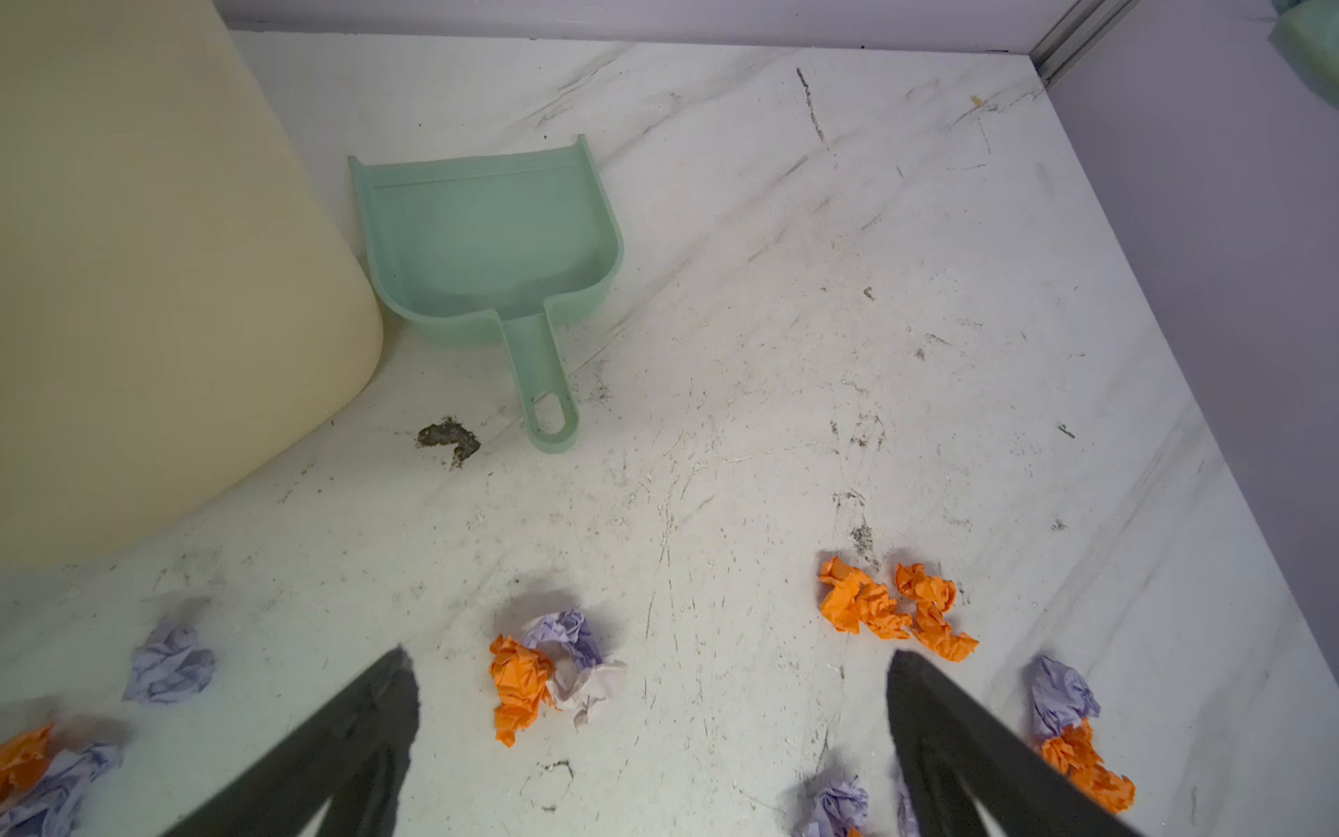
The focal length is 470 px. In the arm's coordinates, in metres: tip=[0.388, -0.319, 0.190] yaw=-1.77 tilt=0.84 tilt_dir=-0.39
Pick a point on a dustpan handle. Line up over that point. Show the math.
Dustpan handle: pixel (537, 364)
Where the gripper would land: (589, 631)
Offset right in the picture ≈ -0.035 m
Offset up in the picture ≈ 0.126 m
Picture right, in the arm's axes = (cos(yaw), sin(yaw)) = (cos(-1.77), sin(-1.77)) = (-0.198, -0.980)
Picture up, in the arm's axes = (-sin(yaw), cos(yaw)) = (0.980, -0.198)
Move = offset right · picture right + offset up · picture up = -0.035 · (-0.198, -0.980) + 0.126 · (0.980, -0.198) = (0.130, 0.009) m
Goal = tip + move = (0.388, -0.319) + (0.130, 0.009) = (0.518, -0.310) m
Distance to move = √(0.130² + 0.009²) = 0.130 m
Lined up before the move (within 0.02 m)? 0.130 ≥ 0.02, so no
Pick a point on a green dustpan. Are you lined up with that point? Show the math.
Green dustpan: pixel (495, 242)
Where the gripper would land: (589, 631)
Offset right in the picture ≈ -0.067 m
Offset up in the picture ≈ 0.214 m
Picture right, in the arm's axes = (cos(yaw), sin(yaw)) = (cos(-1.77), sin(-1.77)) = (-0.198, -0.980)
Picture up, in the arm's axes = (-sin(yaw), cos(yaw)) = (0.980, -0.198)
Move = offset right · picture right + offset up · picture up = -0.067 · (-0.198, -0.980) + 0.214 · (0.980, -0.198) = (0.223, 0.023) m
Goal = tip + move = (0.388, -0.319) + (0.223, 0.023) = (0.611, -0.296) m
Distance to move = √(0.223² + 0.023²) = 0.224 m
Lined up (within 0.02 m)? 0.224 ≥ 0.02, so no
